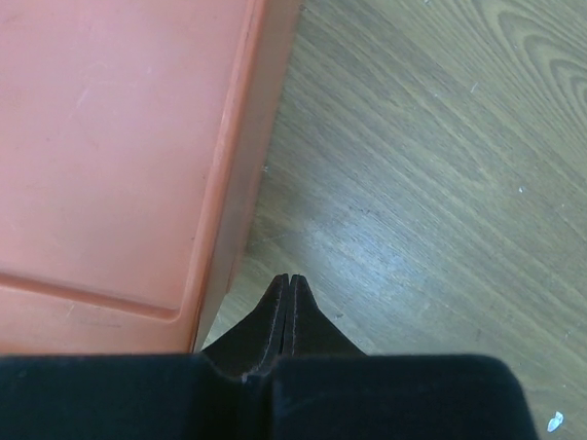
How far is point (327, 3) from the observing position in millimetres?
216

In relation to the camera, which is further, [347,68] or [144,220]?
[347,68]

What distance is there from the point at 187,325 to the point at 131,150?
4.1cm

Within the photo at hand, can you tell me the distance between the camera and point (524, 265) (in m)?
0.231

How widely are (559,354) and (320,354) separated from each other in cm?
23.0

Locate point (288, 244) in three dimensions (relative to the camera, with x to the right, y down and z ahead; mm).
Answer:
(-3, 14, 225)

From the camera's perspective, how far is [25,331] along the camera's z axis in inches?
3.67

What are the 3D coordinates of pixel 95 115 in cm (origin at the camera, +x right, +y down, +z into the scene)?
(-4.3, -2.3, 9.0)

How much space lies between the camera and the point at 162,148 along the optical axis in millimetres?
90

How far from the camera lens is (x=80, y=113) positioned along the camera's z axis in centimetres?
9.0

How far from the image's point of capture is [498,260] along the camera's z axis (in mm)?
230

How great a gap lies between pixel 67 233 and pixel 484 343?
0.752 feet

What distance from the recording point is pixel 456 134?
0.224 meters

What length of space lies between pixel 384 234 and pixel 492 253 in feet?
0.215

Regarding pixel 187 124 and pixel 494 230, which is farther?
pixel 494 230

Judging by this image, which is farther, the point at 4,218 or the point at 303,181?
the point at 303,181

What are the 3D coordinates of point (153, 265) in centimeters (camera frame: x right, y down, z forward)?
(-3.2, 1.0, 9.2)

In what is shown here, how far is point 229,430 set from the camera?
49 millimetres

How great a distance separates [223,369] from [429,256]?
0.183 metres

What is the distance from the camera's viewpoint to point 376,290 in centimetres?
22.9

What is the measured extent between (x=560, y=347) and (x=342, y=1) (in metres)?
0.239
